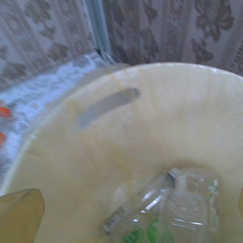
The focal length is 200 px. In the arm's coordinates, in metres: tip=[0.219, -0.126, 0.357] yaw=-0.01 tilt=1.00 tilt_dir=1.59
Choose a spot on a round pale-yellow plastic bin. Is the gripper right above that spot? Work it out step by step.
Round pale-yellow plastic bin: at (178, 116)
Where the gripper would land: (147, 230)
Error right in the picture ≈ 0.048 m
Error up in the picture ≈ 0.128 m
Picture right, in the arm's axes = (cos(yaw), sin(yaw)) = (cos(-0.01), sin(-0.01)) = (1.000, -0.010)
Picture up, in the arm's axes = (-sin(yaw), cos(yaw)) = (0.010, 1.000)
Move = error right × picture right + error up × picture up = 0.048 × (1.000, -0.010) + 0.128 × (0.010, 1.000) = (0.049, 0.128) m
Goal = tip + move = (0.219, -0.126) + (0.049, 0.128) = (0.268, 0.002) m
Length of the move = √(0.049² + 0.128²) = 0.137 m
Lined up (within 0.02 m)? 0.137 ≥ 0.02, so no
